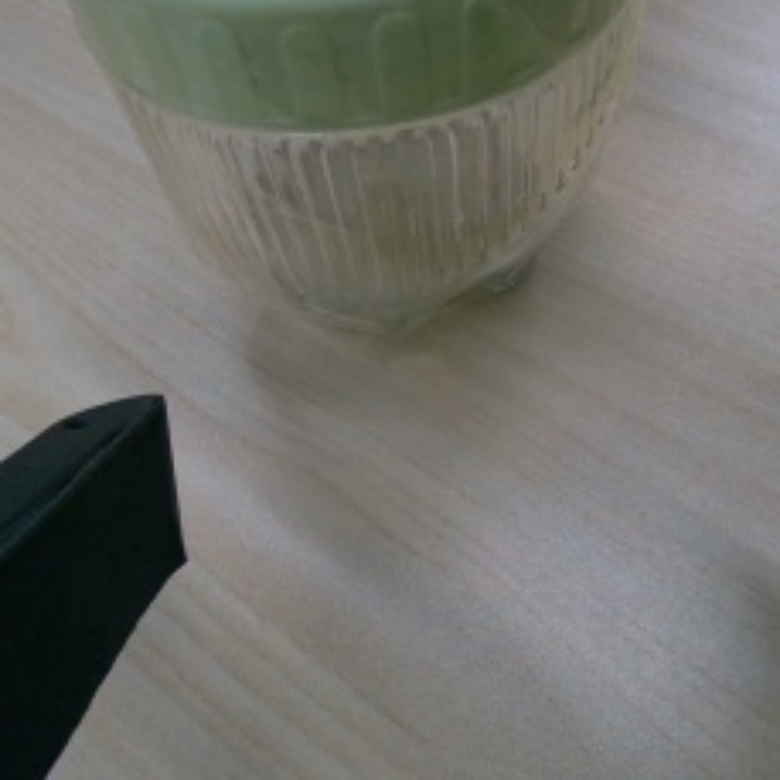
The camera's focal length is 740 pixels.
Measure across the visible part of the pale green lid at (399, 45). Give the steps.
True span ≈ 5.8 cm
Edge pixels: (90, 45), (577, 45)
Span in pixels = 577 - 90 = 487 px
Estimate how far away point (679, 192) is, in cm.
16.0
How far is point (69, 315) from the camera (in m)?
0.148
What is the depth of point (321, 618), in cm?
11.6
